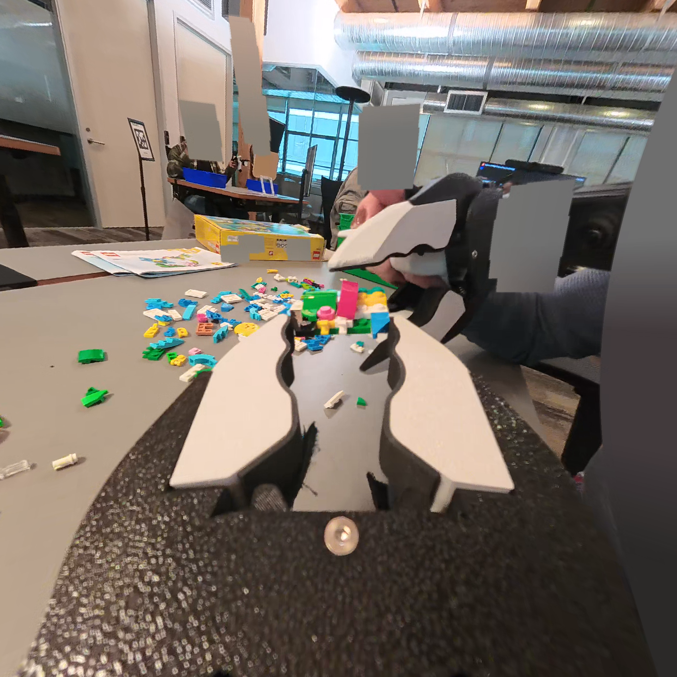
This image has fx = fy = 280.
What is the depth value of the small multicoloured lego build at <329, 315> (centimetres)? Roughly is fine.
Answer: I'd say 13 cm.
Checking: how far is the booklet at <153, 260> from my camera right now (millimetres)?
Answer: That's 495 mm.
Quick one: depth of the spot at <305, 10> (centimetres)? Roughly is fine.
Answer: 377 cm, roughly.
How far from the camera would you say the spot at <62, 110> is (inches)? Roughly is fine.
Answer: Its depth is about 110 in.
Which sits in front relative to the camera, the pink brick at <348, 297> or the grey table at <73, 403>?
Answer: It looks like the pink brick is nearer.
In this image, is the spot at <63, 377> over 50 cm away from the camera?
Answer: no
